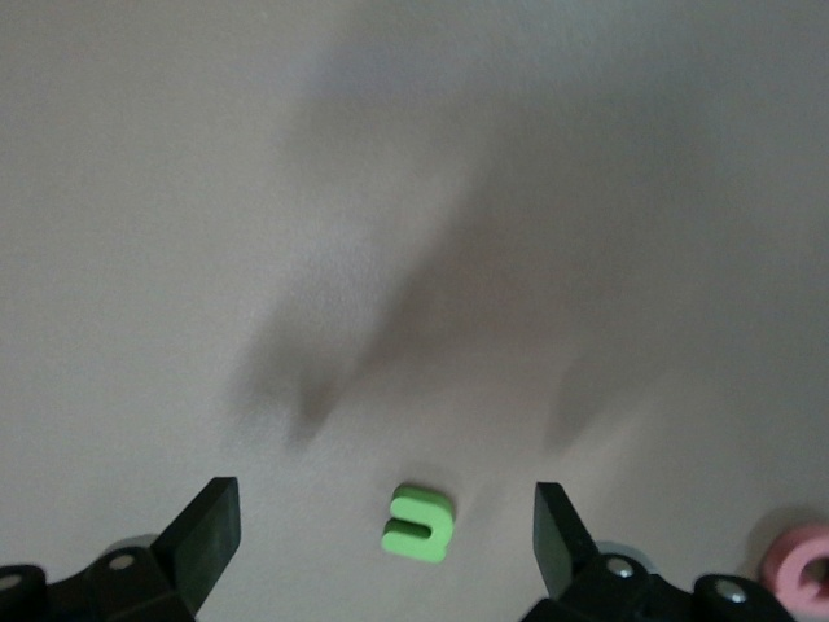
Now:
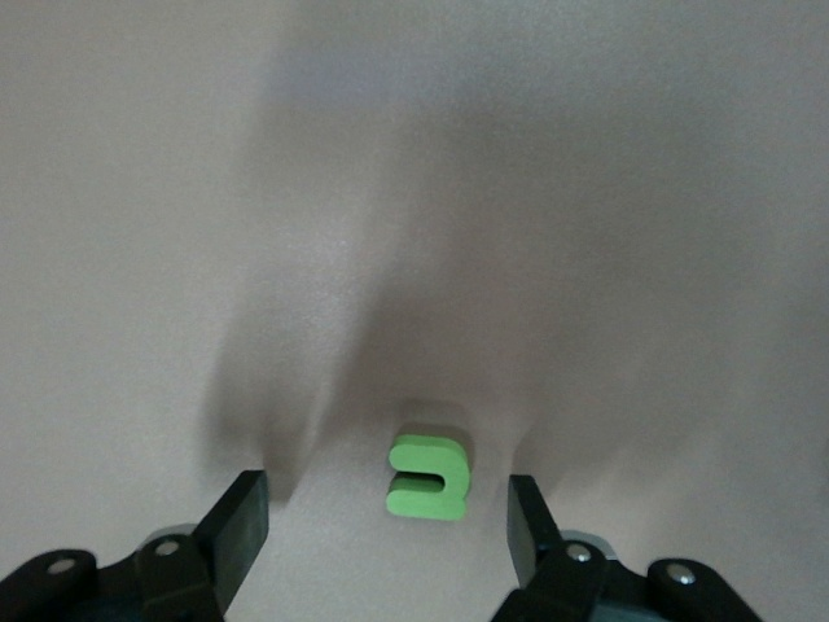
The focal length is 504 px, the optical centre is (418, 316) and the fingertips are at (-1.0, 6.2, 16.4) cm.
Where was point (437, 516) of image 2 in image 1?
[421, 557]
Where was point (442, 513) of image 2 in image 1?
[426, 556]
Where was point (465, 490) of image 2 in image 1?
[448, 540]
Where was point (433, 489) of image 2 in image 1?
[421, 536]
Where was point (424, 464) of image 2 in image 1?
[416, 514]
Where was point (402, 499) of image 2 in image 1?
[395, 539]
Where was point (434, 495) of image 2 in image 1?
[422, 541]
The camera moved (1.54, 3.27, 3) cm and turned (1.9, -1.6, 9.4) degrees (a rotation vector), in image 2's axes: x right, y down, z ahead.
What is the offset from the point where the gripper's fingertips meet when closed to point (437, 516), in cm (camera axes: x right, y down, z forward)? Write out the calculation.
Match in image 1: (421, 557)
Lens distortion: small
With the camera's turn undone = (421, 557) rotated by (-1.9, 1.6, -9.4) degrees = (477, 573)
Shift in y = 573 − 516 = 57 px
Pixels from centre = 573 − 316 = 257 px
Depth = (focal length × move down − pixels from centre × move ahead) ÷ shift = (504 × 3.27 − 257 × 3) ÷ 57 = (1648.08 − 771) ÷ 57 = 877.08 ÷ 57 = 15.4 cm
Right of the camera = (x − centre x) × depth ÷ focal length = (437 − 418) × 15.4 ÷ 504 = 0.6 cm
Down from the camera = (y − centre y) × depth ÷ focal length = (516 − 316) × 15.4 ÷ 504 = 6.1 cm
Offset = (right, down, depth) − fingertips = (0.6, 6.1, 15.4) − (-1.0, 6.2, 16.4) = (1.6, -0.1, -1.0) cm
Between the fingers? yes
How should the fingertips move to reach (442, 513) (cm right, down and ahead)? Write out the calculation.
Match in image 1: (426, 556)
Lens distortion: small
With the camera's turn undone = (426, 556) rotated by (-1.9, 1.6, -9.4) degrees = (481, 571)
Shift in y = 571 − 513 = 58 px
Pixels from centre = 571 − 316 = 255 px
Depth = (focal length × move down − pixels from centre × move ahead) ÷ shift = (504 × 3.27 − 255 × 3) ÷ 58 = (1648.08 − 765) ÷ 58 = 883.08 ÷ 58 = 15.2 cm
Right of the camera = (x − centre x) × depth ÷ focal length = (442 − 418) × 15.2 ÷ 504 = 0.7 cm
Down from the camera = (y − centre y) × depth ÷ focal length = (513 − 316) × 15.2 ÷ 504 = 5.9 cm
Offset = (right, down, depth) − fingertips = (0.7, 5.9, 15.2) − (-1.0, 6.2, 16.4) = (1.7, -0.3, -1.2) cm
Between the fingers? yes
